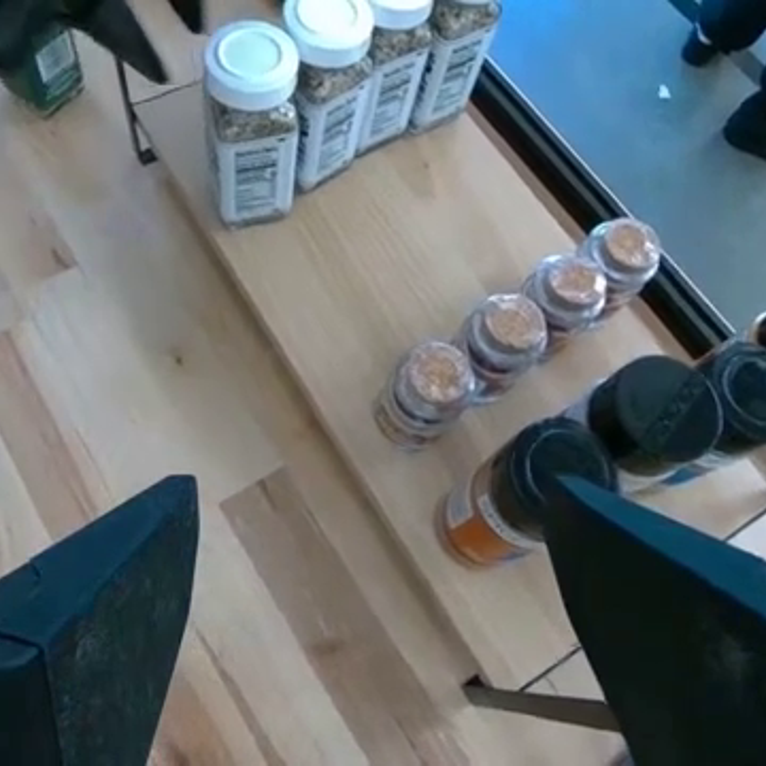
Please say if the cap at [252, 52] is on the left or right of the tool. Left.
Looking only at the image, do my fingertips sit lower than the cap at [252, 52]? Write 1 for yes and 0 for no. 1.
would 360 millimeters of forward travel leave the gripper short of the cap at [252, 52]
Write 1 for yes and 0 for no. 0
